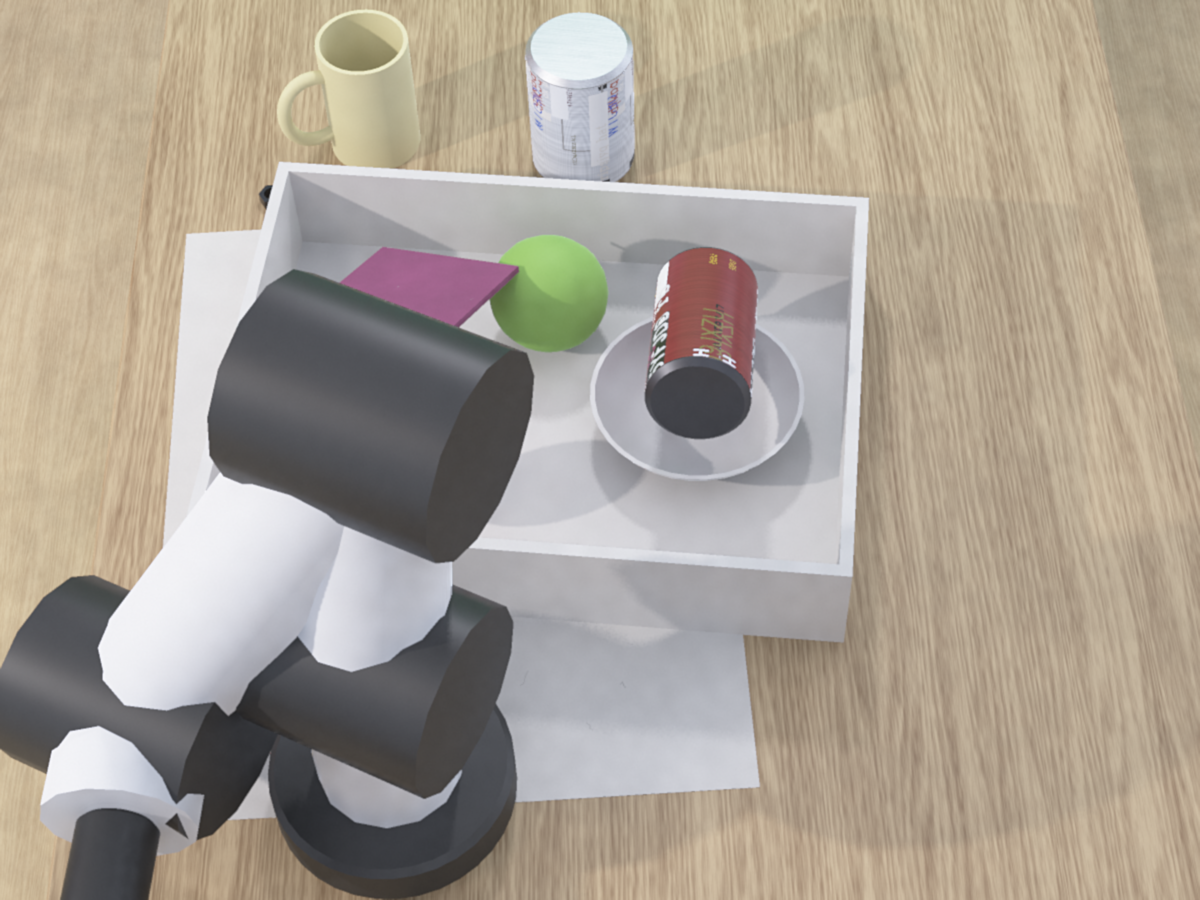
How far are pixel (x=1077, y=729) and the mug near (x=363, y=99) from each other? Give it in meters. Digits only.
0.65
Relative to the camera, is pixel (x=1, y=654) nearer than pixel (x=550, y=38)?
no
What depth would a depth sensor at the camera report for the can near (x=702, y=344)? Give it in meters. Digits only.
1.31
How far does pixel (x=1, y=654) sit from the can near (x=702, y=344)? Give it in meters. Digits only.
1.11
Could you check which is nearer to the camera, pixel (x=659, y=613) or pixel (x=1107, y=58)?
pixel (x=659, y=613)
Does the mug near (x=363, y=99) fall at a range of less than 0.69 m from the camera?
no
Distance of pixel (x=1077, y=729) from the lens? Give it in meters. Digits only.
1.28
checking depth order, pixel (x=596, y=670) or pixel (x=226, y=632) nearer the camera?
pixel (x=226, y=632)
